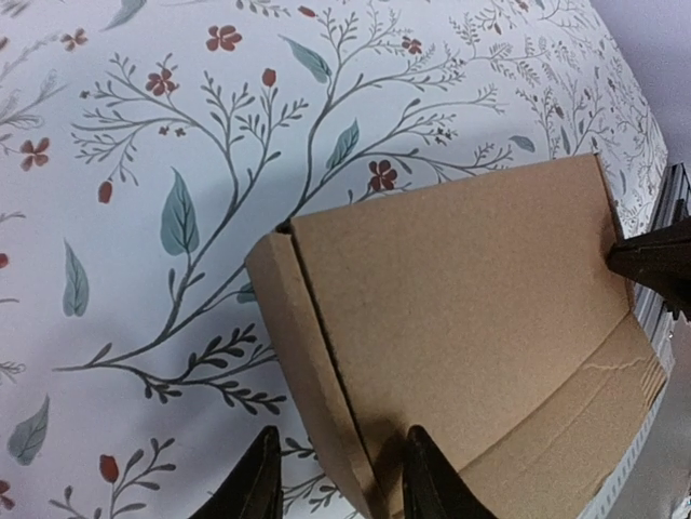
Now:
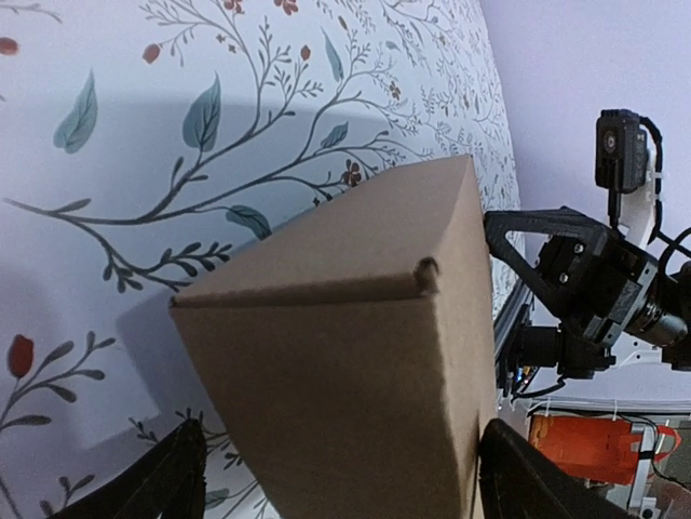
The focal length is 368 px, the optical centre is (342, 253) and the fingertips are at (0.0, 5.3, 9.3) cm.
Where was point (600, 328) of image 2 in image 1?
out of view
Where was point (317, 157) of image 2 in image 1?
[328, 182]
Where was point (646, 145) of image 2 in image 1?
out of view
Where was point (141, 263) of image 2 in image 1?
[173, 374]
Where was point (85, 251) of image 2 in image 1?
[125, 383]
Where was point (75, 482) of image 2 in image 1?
out of view
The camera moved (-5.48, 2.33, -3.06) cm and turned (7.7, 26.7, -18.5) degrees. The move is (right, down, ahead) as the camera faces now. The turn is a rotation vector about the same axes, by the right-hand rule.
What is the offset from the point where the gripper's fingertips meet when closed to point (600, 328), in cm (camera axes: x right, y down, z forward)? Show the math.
Same point in image 1: out of view, so can't triangulate
Depth by eye ≈ 18.1 cm
Right of the camera ≈ 15.6 cm
Down from the camera ≈ 4.5 cm
From the fingertips = (right, down, depth) − fingertips = (15.6, 4.5, 18.1) − (0.0, 5.3, 9.3) = (15.6, -0.8, 8.8) cm
Is that point where the fingertips would close? no
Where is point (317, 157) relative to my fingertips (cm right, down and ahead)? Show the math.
Same point in image 1: (328, 182)
Lens distortion: small
With the camera's turn undone = (328, 182) rotated by (-7.7, -26.7, 18.5) degrees = (164, 196)
Shift in x = 164 − 317 = -153 px
Pixels from centre = 164 − 342 = -178 px
Depth = (focal length × move right − pixels from centre × move ahead) ÷ shift = (368 × (-5.48) − (-178) × (-3.06)) ÷ (-153) = (-2016.64 − 544.68) ÷ (-153) = -2561.32 ÷ (-153) = 16.7 cm
Right of the camera = (x − centre x) × depth ÷ focal length = (317 − 342) × 16.7 ÷ 368 = -1.1 cm
Down from the camera = (y − centre y) × depth ÷ focal length = (157 − 253) × 16.7 ÷ 368 = -4.4 cm
From the fingertips = (right, down, depth) − fingertips = (-1.1, -4.4, 16.7) − (0.0, 5.3, 9.3) = (-1.1, -9.7, 7.4) cm
Is that point where the fingertips would close? no
